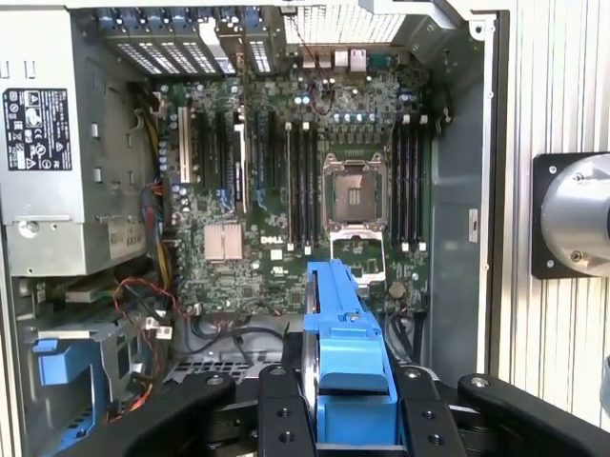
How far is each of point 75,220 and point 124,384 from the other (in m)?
0.159

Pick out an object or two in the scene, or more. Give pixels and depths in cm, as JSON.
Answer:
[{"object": "disk", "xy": [349, 352], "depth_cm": 10.2}, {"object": "motherboard", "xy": [285, 189], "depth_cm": 45.1}, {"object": "case", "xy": [457, 189], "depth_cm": 38.4}]

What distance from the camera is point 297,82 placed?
43.8cm

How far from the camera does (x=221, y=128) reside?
1.455 feet

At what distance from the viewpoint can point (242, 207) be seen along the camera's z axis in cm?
38.5

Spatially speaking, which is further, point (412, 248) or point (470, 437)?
point (412, 248)

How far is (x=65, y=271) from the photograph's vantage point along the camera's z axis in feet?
1.020

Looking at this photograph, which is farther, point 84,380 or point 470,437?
point 84,380

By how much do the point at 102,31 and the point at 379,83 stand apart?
288 mm

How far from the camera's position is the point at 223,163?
447mm

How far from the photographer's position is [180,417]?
0.299ft

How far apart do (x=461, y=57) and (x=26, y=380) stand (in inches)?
19.43

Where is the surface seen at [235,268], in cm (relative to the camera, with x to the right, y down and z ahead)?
(-8.3, 4.3, 46.1)

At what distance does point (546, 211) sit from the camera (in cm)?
47.4

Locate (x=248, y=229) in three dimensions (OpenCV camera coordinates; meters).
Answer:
(-0.067, -0.005, 0.456)

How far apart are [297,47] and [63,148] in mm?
247

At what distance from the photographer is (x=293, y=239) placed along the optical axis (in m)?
0.453

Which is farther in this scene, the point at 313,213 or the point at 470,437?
the point at 313,213
